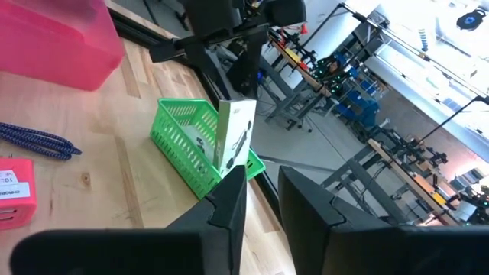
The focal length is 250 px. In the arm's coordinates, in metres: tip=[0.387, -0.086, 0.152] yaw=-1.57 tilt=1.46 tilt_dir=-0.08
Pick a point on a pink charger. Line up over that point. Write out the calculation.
Pink charger: at (17, 183)
Where the gripper would land: below the picture
Error right in the picture ≈ -0.111 m
Error up in the picture ≈ 0.046 m
Picture right, in the arm's axes = (cos(yaw), sin(yaw)) = (cos(-1.57), sin(-1.57)) = (0.001, -1.000)
Picture up, in the arm's axes = (-sin(yaw), cos(yaw)) = (1.000, 0.001)
Move = error right × picture right + error up × picture up = -0.111 × (0.001, -1.000) + 0.046 × (1.000, 0.001) = (0.046, 0.111) m
Target = tip + move = (0.387, -0.086) + (0.046, 0.111) = (0.433, 0.025) m
Distance to move = √(0.046² + 0.111²) = 0.120 m
Lined up before the move (within 0.02 m)? 0.120 ≥ 0.02, so no
